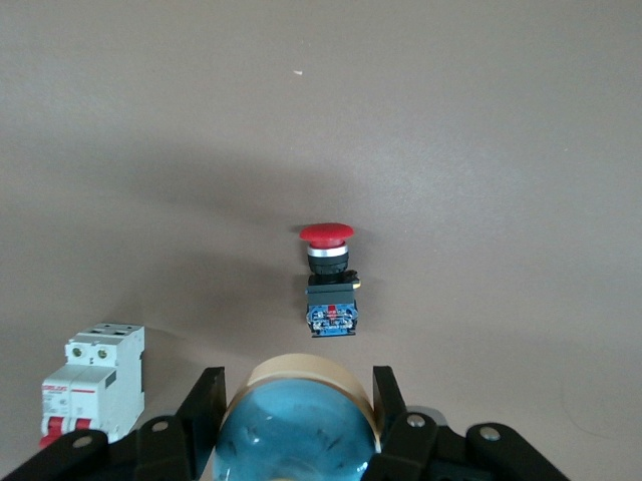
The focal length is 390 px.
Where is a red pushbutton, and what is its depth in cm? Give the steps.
Position in the image: (324, 235)
Endpoints: (300, 238), (353, 233)
Size in pixels = √((353 - 300)² + (238 - 233)²) = 53 px
Physical size ≈ 3.6 cm
Depth = focal length · physical size / size in pixels = 390 · 3.6 / 53 = 26.5 cm
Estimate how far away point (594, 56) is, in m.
0.27
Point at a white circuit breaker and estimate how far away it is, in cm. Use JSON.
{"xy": [94, 393], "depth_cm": 24.6}
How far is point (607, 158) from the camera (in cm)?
28.3
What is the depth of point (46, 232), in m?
0.29
